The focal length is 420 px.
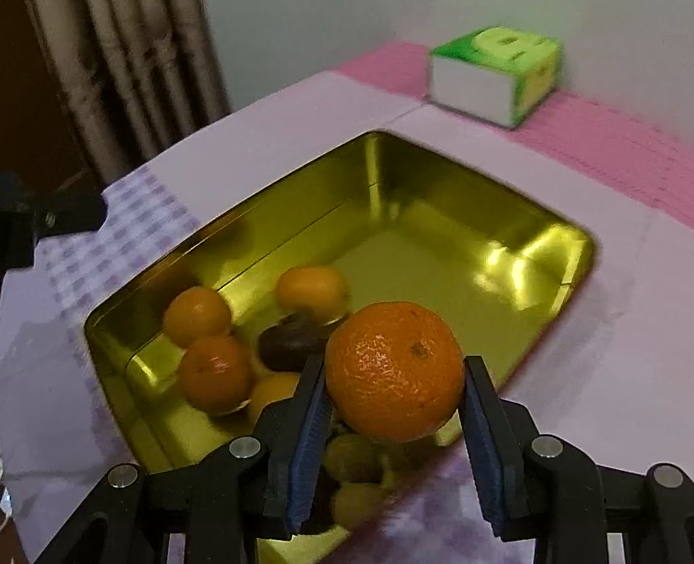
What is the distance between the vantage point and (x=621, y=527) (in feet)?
0.19

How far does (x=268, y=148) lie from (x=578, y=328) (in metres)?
0.30

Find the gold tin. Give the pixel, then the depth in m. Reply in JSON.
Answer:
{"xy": [465, 201], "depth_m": 0.259}

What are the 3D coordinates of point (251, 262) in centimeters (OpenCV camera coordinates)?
(-6.3, -1.2, 27.2)

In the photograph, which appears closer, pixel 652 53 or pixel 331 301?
pixel 331 301

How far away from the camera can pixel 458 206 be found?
0.880 feet

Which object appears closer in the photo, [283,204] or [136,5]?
[283,204]

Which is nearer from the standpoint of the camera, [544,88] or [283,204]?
[283,204]

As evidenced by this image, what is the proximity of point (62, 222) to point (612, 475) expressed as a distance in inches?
7.49

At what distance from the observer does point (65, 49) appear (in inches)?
27.70

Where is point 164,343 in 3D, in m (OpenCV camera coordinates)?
(-0.113, 0.038, 0.242)

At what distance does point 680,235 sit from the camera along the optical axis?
244 mm

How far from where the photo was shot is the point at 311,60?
71.0 cm

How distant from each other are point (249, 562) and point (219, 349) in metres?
0.15

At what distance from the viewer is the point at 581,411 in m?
0.18

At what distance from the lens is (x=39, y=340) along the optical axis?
0.26 meters

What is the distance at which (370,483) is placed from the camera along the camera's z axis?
16.7 centimetres

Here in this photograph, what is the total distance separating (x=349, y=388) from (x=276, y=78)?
88.0 cm
